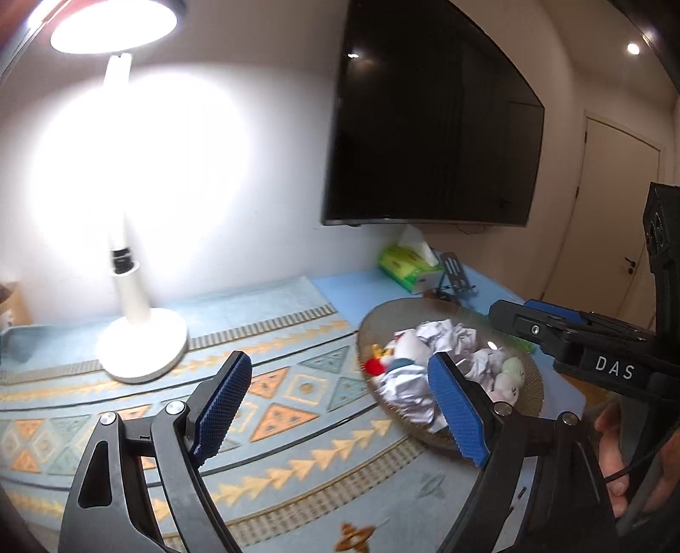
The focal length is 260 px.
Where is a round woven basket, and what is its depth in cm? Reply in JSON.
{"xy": [395, 315], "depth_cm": 37.9}
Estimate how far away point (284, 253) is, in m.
0.493
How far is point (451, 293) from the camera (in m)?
0.575
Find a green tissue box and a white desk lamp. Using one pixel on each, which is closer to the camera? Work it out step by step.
Green tissue box: at (404, 266), depth ≈ 56.5 cm
White desk lamp: at (143, 344), depth ≈ 29.6 cm
Depths: 29.6 < 56.5
Closer: white desk lamp
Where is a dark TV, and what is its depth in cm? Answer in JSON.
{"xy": [437, 127], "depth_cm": 40.3}
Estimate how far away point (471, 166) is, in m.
0.505
